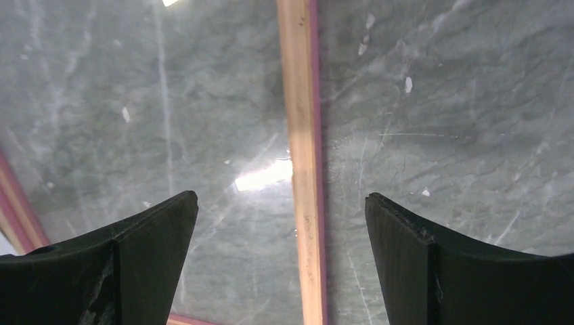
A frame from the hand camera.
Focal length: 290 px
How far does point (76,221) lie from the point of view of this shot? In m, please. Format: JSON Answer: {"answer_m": 0.296}
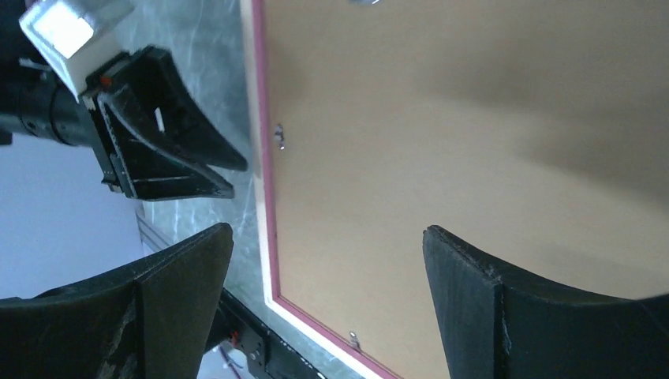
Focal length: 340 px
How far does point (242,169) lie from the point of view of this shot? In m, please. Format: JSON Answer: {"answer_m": 0.331}
